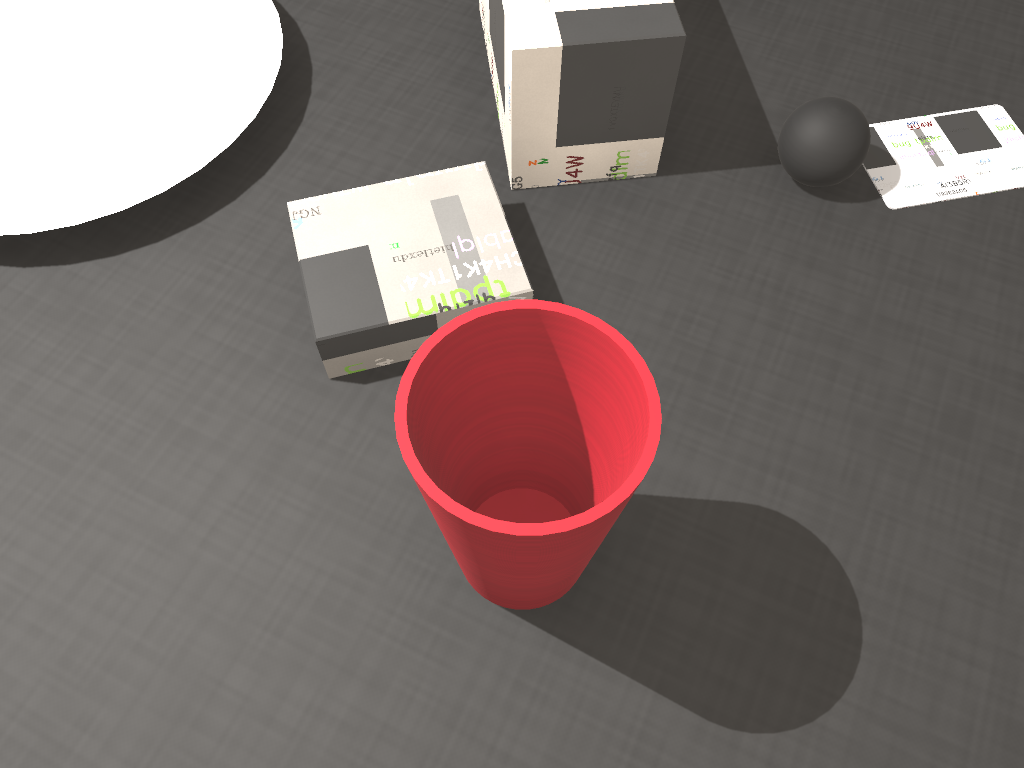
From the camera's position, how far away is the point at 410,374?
0.21 m

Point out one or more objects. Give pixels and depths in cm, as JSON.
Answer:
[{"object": "card", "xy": [945, 156], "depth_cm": 39.7}]

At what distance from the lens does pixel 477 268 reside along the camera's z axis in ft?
1.07

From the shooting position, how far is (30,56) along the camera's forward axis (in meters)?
0.42

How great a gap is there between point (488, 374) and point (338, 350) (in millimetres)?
97

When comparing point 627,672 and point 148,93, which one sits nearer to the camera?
point 627,672

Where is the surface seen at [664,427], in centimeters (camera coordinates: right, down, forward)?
(6.0, 1.7, 32.3)

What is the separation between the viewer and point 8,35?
433 mm

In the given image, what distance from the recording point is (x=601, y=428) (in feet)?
0.81

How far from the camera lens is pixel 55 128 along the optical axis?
39.9 centimetres

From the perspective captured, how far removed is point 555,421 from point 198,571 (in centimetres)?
14.2

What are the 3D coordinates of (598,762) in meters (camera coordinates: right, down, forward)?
(0.028, 0.122, 0.263)

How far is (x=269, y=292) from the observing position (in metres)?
0.35

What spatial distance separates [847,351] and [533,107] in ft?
0.55

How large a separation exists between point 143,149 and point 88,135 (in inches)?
1.19

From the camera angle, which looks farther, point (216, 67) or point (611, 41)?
point (216, 67)

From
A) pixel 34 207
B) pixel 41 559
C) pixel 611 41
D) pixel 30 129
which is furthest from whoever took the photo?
pixel 30 129

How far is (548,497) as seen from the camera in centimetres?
30.4
